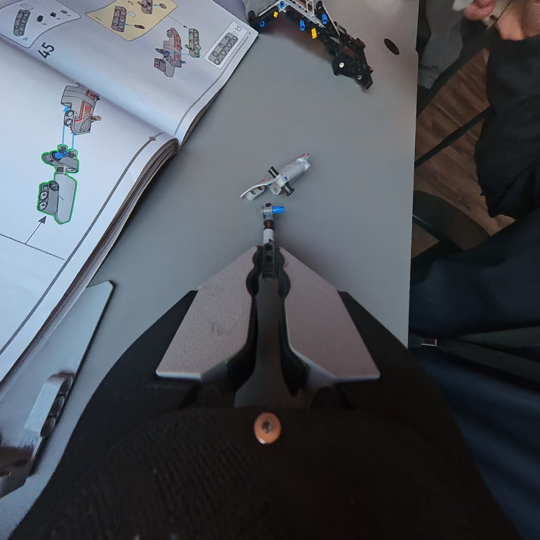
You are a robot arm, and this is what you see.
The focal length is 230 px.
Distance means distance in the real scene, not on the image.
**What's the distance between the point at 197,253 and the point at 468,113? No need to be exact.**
about 350 centimeters

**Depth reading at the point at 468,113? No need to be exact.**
about 238 centimeters

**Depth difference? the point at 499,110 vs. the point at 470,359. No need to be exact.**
about 10 centimeters

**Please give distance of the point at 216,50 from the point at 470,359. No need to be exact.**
about 38 centimeters

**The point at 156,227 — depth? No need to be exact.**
about 15 centimeters

